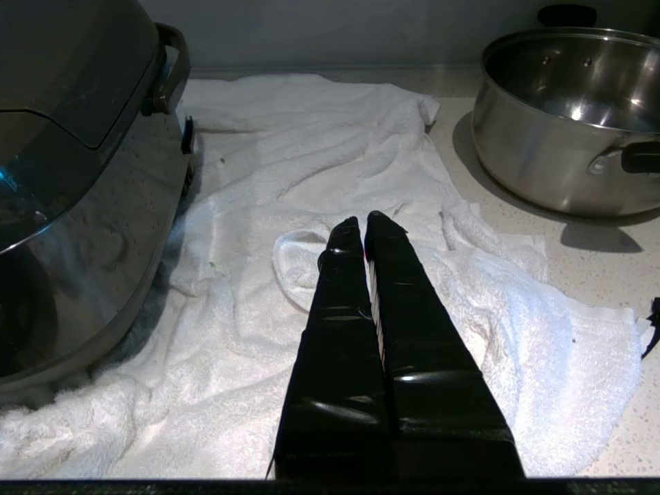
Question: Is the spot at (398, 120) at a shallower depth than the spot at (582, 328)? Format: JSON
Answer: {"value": false}

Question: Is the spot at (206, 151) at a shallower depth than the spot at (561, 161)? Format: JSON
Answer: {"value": false}

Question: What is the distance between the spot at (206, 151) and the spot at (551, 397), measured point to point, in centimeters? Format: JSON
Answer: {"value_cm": 44.3}

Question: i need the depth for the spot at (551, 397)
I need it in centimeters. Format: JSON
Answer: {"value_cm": 31.2}

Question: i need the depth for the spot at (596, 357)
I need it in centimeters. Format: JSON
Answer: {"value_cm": 34.3}

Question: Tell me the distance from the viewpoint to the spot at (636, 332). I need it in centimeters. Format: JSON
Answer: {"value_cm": 35.7}

